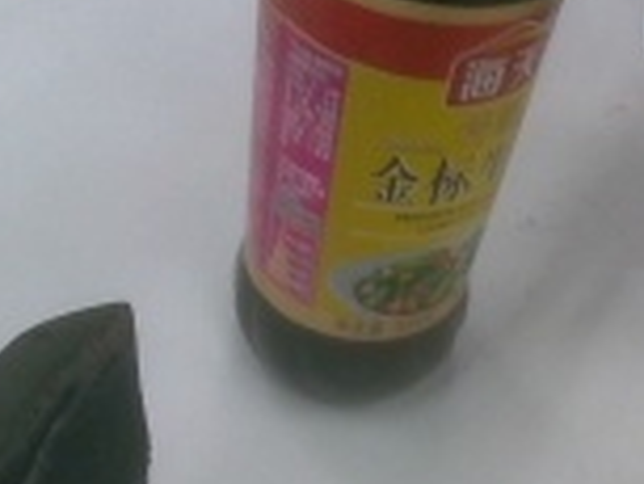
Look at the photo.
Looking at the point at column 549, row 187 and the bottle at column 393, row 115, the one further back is the point at column 549, row 187.
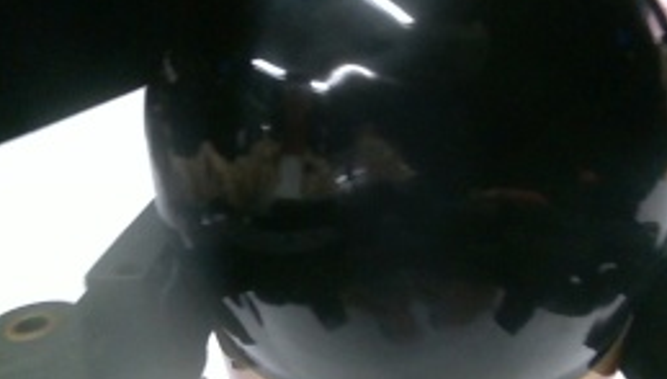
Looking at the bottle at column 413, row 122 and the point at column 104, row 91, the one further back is the point at column 104, row 91.
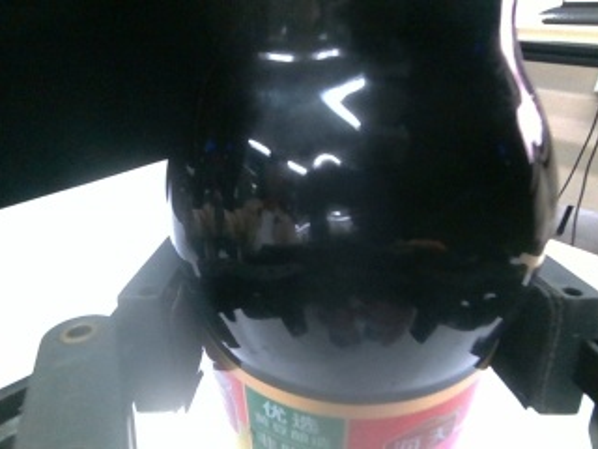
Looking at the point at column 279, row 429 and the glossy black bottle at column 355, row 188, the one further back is the point at column 279, row 429.
